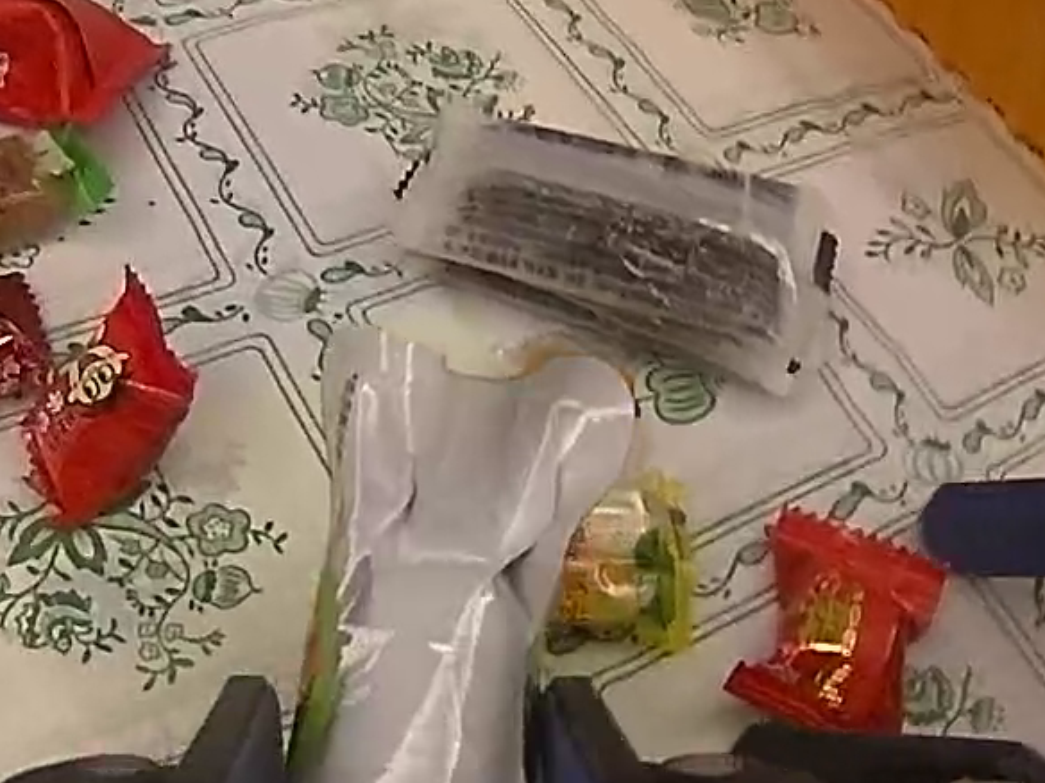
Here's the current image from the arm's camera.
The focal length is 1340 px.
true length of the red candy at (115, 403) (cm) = 3.4
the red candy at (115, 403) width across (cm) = 2.3
